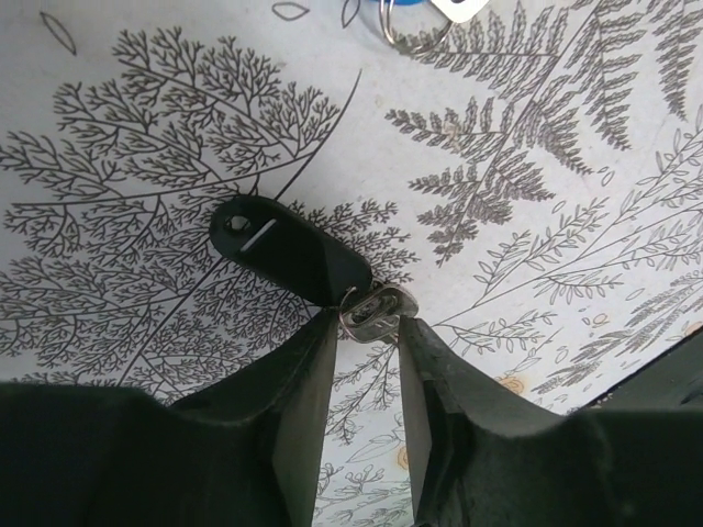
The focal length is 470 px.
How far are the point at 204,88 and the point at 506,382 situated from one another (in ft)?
0.553

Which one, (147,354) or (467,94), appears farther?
(147,354)

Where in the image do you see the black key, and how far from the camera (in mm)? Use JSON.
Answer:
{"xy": [282, 250], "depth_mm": 126}

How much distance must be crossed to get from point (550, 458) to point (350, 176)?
3.76 inches

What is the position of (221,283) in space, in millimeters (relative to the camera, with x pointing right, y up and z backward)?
(-36, -6, -132)

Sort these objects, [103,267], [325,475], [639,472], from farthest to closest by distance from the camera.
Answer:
1. [325,475]
2. [103,267]
3. [639,472]

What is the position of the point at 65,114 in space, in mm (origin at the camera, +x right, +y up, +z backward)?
(-57, 30, -96)

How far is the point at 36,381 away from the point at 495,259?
14.3 cm

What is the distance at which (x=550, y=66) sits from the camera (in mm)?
114

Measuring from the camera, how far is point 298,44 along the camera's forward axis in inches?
3.85

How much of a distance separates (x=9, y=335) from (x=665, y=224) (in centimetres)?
20.7

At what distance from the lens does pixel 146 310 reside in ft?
0.430

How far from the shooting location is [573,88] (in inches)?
4.70

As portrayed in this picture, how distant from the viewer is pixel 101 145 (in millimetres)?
101

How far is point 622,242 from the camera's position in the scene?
163mm

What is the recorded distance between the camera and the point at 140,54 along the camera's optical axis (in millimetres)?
92

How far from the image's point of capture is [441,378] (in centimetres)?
8.9

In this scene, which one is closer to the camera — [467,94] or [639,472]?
[639,472]
